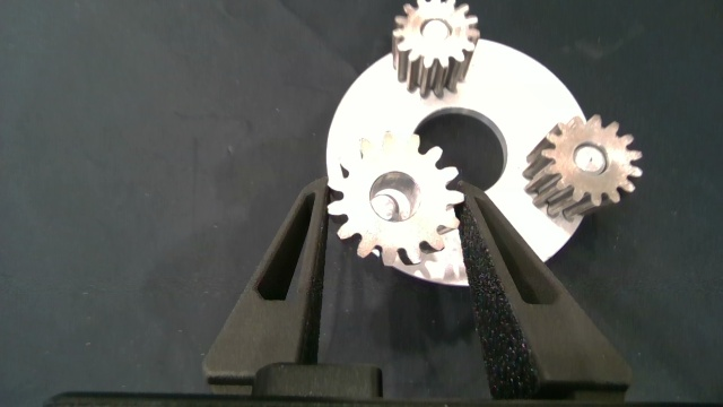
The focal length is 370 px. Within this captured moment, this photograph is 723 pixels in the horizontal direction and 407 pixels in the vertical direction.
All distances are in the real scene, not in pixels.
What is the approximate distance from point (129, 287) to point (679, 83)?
331 mm

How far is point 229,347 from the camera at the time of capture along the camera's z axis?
67 millimetres

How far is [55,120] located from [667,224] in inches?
14.02

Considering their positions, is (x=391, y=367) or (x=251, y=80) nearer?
(x=391, y=367)

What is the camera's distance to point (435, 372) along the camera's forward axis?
0.18m

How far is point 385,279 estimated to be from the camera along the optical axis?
7.52 inches

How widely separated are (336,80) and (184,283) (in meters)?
0.14

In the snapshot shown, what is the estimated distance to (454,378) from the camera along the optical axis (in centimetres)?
17.8

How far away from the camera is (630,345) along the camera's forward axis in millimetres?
178

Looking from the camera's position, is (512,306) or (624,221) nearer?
(512,306)

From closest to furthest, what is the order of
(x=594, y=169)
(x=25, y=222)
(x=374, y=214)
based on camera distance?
(x=374, y=214) < (x=594, y=169) < (x=25, y=222)

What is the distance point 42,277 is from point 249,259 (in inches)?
4.56

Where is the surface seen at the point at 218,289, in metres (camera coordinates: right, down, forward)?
(-0.075, 0.046, 0.193)

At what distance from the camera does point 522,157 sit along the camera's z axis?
196 mm

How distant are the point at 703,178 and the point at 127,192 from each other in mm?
320

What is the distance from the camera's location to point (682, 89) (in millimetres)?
209

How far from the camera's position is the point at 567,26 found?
0.22 metres

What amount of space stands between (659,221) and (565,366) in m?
0.18

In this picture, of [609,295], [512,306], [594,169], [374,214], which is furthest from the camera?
[609,295]

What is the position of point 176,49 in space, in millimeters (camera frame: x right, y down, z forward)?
(-118, -98, 232)

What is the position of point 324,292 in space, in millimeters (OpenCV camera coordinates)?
(-19, 46, 191)

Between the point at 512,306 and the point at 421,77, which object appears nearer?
the point at 512,306

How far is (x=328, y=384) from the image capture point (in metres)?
0.06
